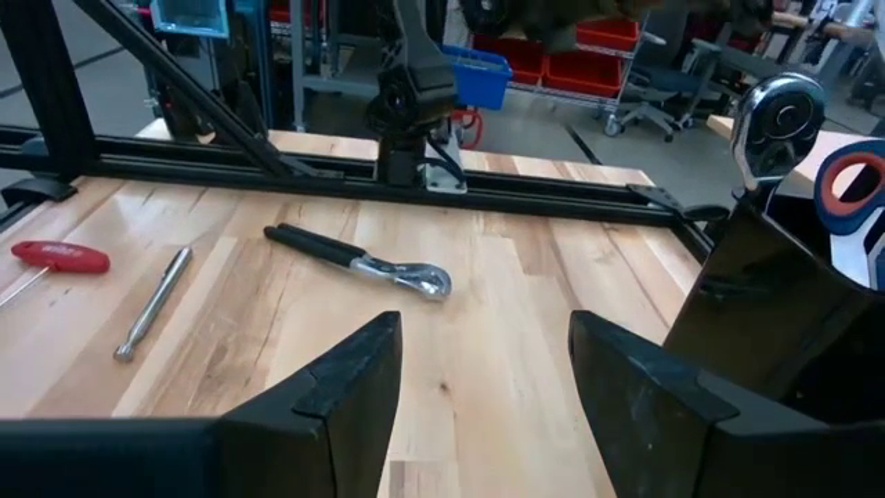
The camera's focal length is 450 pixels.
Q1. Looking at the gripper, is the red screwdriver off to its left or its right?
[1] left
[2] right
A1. [1]

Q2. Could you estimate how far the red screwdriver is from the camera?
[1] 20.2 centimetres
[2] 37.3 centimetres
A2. [2]

